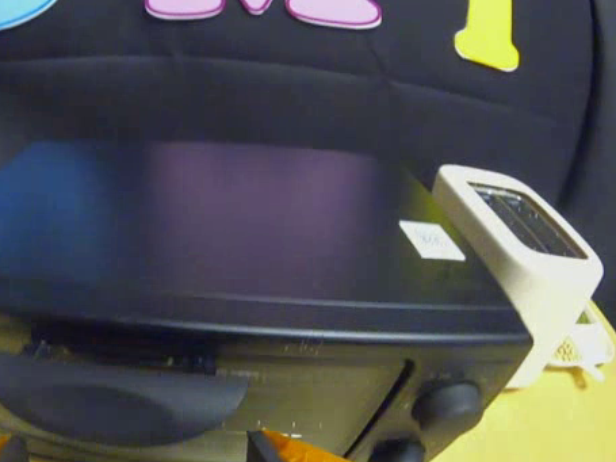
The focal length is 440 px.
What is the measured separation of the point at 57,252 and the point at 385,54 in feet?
2.240

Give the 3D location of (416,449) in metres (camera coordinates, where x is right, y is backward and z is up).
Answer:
(0.075, -0.223, -0.135)

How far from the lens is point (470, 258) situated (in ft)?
0.821

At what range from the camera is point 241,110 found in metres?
0.695

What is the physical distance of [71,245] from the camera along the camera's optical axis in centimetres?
19.5

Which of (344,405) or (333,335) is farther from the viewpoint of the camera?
(344,405)

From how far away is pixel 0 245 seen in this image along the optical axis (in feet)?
0.606

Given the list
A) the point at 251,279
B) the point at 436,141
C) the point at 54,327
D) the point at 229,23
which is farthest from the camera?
the point at 436,141

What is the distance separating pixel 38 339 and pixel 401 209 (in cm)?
22.9

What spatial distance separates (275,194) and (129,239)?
10.3 cm

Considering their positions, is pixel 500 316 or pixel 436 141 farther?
pixel 436 141

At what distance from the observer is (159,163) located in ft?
1.006

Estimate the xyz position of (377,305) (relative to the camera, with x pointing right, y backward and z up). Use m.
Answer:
(0.032, -0.195, -0.036)

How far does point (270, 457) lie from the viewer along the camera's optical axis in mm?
123

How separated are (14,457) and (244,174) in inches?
9.66

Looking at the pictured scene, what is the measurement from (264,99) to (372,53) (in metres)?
0.214

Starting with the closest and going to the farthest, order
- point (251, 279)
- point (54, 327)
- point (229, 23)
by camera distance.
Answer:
point (54, 327)
point (251, 279)
point (229, 23)

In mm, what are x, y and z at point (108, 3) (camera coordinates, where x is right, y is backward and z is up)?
(-264, -559, 418)

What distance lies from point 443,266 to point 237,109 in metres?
0.548

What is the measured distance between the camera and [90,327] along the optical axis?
154 mm

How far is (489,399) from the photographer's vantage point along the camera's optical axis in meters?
0.217

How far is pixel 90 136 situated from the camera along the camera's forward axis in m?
0.647

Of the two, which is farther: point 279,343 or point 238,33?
point 238,33
